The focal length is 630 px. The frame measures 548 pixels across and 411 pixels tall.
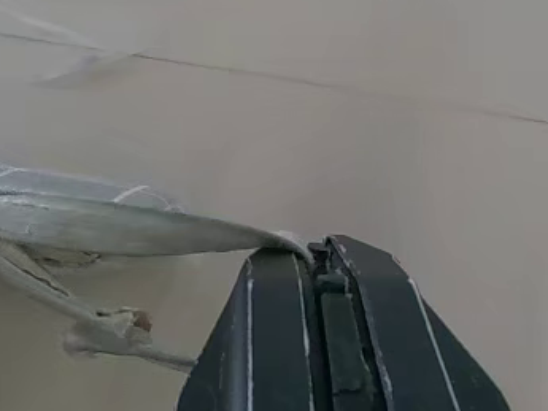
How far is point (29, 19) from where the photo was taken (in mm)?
317

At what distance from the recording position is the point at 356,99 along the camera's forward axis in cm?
27.2

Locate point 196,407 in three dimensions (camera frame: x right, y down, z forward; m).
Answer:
(-0.008, 0.020, 0.062)

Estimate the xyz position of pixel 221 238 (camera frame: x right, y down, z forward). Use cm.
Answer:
(-0.8, 0.5, 9.1)

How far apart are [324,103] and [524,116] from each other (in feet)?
0.272

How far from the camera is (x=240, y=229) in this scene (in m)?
0.092

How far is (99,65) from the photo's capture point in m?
0.293

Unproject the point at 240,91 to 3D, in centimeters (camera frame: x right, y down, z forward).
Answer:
(-1.5, -5.1, 27.9)

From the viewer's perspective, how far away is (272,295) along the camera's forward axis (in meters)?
0.074

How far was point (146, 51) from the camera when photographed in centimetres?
29.8

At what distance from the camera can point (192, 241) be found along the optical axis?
0.091m

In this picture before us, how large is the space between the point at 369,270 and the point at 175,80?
223 millimetres

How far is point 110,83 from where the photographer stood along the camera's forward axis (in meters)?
0.286

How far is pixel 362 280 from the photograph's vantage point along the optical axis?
7.7 cm

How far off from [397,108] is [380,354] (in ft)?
0.702
